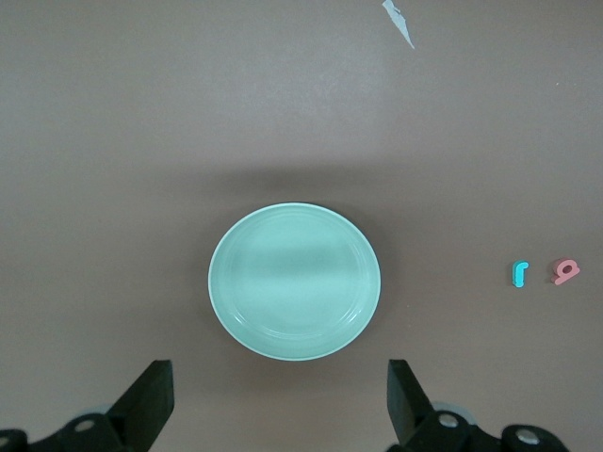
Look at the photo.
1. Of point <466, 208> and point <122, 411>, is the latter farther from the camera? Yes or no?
no
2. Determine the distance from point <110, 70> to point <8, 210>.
approx. 206mm
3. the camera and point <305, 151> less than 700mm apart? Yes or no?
yes
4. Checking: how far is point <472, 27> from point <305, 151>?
approx. 212mm
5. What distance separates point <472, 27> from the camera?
approx. 371mm
